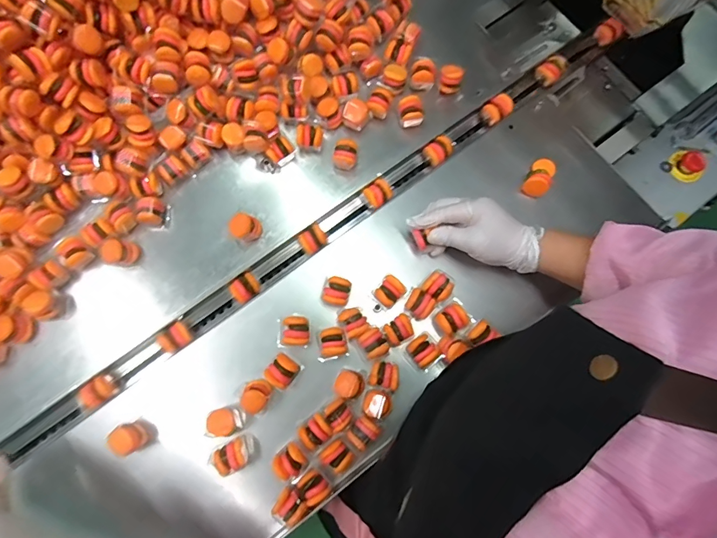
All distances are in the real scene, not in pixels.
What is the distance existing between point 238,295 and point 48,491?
11.16 inches

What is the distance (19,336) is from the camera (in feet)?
1.582

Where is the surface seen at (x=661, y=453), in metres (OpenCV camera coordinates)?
(0.151, 0.092, 0.212)

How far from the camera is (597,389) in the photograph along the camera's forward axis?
0.787ft

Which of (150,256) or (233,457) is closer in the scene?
(233,457)

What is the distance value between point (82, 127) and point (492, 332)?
52.0 centimetres

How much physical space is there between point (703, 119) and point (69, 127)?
0.989 m

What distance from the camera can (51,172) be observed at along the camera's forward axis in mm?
485

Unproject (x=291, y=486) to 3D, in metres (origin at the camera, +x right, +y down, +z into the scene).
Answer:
(-0.073, 0.235, 0.460)

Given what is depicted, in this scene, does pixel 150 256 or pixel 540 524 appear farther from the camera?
pixel 150 256

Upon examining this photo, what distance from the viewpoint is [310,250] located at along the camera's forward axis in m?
0.524

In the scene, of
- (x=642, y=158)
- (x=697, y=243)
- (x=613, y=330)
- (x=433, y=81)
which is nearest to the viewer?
(x=613, y=330)

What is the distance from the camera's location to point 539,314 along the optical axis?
501 millimetres

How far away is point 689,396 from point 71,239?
57.9 centimetres

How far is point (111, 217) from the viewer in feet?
1.639

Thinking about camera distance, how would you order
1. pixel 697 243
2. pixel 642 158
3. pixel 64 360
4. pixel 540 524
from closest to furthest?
1. pixel 540 524
2. pixel 697 243
3. pixel 64 360
4. pixel 642 158

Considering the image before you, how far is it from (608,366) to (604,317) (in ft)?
0.135

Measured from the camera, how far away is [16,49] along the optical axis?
0.457m

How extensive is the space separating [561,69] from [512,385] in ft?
1.596

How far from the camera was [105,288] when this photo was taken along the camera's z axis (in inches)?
20.39

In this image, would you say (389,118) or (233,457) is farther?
(389,118)

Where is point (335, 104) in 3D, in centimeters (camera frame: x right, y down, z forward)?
(-3.0, -20.8, 53.8)

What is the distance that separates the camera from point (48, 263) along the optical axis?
488 millimetres
